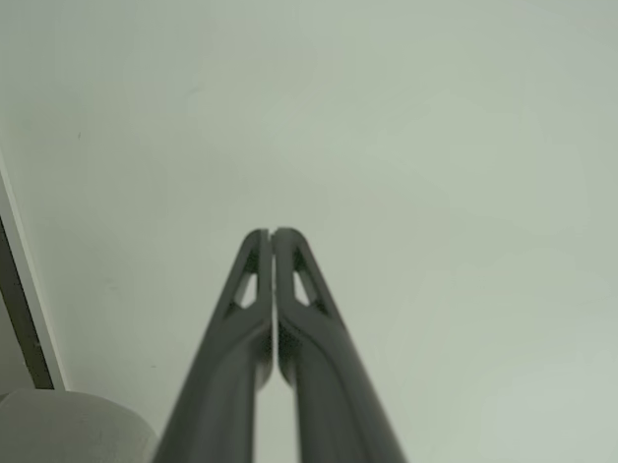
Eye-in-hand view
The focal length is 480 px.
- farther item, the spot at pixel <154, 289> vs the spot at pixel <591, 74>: spot at pixel <154, 289>
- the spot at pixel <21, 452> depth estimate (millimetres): 590
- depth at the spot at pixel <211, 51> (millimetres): 611
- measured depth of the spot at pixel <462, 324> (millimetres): 880
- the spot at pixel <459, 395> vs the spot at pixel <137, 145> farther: spot at pixel <459, 395>
